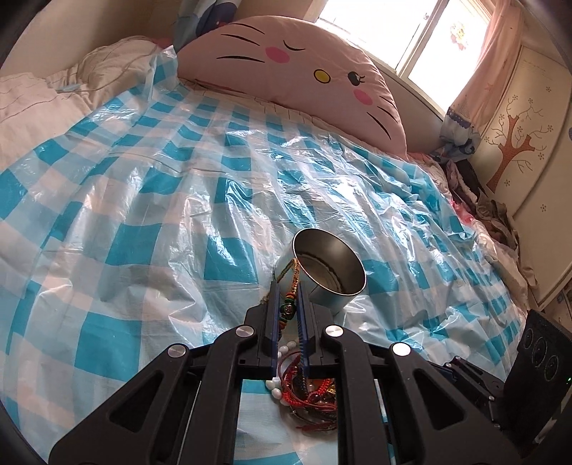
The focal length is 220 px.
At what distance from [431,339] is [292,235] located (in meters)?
0.269

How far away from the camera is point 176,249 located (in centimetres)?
20.2

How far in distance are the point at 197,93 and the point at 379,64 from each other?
954 mm

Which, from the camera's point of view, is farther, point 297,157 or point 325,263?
point 297,157

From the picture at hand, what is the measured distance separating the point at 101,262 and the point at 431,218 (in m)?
0.760

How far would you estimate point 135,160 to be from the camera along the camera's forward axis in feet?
0.851

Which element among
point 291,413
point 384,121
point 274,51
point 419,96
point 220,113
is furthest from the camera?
point 419,96

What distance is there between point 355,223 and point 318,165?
21.9 cm

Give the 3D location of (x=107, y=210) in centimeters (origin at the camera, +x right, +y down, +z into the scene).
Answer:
(-20.1, -2.6, 19.1)

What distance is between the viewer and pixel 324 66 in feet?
2.241

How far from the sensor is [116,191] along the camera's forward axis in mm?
211

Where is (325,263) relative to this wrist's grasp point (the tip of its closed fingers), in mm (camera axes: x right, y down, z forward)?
(55, 5, 162)

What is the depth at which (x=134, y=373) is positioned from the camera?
107 millimetres

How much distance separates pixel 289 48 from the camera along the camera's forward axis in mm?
631

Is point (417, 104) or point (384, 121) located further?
point (417, 104)

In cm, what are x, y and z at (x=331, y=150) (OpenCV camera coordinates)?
(15.4, -27.0, 67.4)

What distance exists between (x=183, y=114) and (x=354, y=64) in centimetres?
74.2

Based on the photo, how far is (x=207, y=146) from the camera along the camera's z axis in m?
0.401

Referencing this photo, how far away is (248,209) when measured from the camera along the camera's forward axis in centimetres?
29.7

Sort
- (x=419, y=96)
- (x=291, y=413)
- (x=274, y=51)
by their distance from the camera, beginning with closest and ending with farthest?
1. (x=291, y=413)
2. (x=274, y=51)
3. (x=419, y=96)

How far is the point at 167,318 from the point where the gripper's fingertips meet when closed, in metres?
0.100

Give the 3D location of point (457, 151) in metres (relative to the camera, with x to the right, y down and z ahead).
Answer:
(1.197, -0.563, 1.091)

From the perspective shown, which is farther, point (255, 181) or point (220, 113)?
point (220, 113)

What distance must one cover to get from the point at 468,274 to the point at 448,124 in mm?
1117

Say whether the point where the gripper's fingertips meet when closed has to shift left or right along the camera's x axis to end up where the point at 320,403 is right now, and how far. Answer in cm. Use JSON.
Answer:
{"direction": "right", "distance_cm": 2.8}

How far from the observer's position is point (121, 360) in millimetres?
110

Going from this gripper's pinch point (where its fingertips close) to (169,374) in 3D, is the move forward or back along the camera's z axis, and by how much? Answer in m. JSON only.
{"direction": "back", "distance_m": 0.078}
